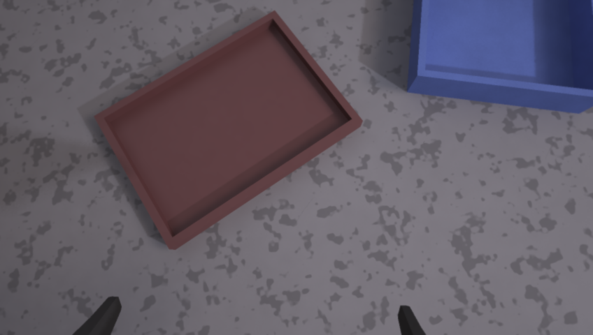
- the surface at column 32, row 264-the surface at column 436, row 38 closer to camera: The surface at column 32, row 264.
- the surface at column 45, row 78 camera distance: 241 mm.
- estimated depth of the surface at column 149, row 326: 197 mm.
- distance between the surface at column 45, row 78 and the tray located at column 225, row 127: 136 mm.
